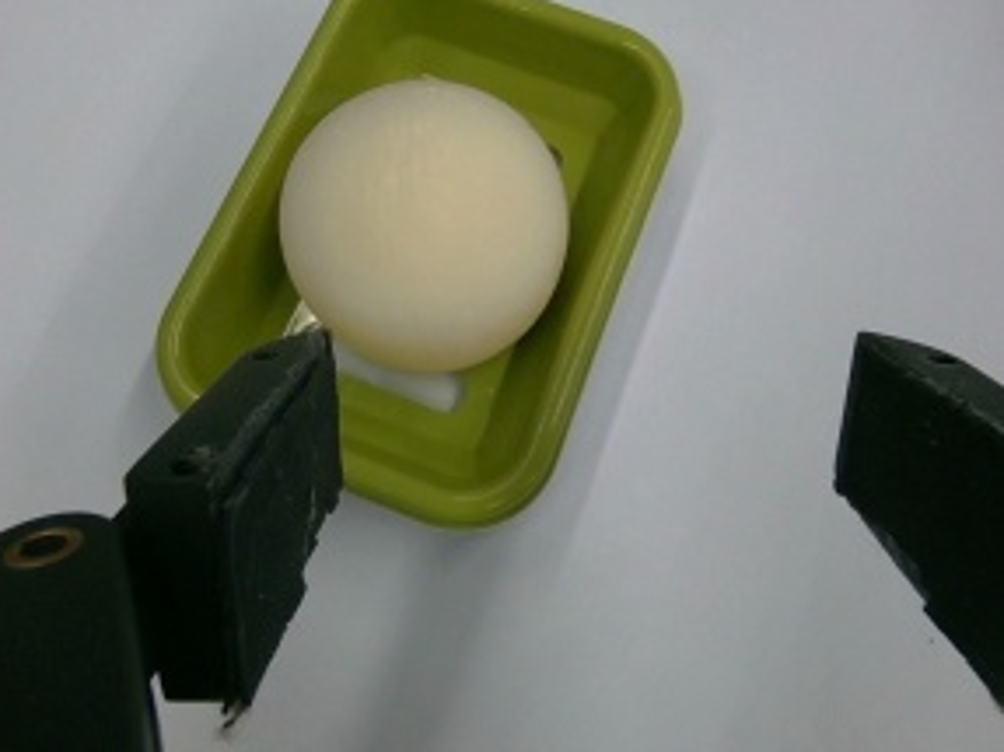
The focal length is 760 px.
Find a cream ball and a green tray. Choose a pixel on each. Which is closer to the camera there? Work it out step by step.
Cream ball: at (425, 225), depth ≈ 16.5 cm
Green tray: at (606, 54), depth ≈ 19.4 cm
Compare the depths: 16.5 < 19.4
Closer to the camera: cream ball
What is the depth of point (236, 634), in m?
0.067
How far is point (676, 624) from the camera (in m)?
0.186
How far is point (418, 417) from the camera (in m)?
0.194
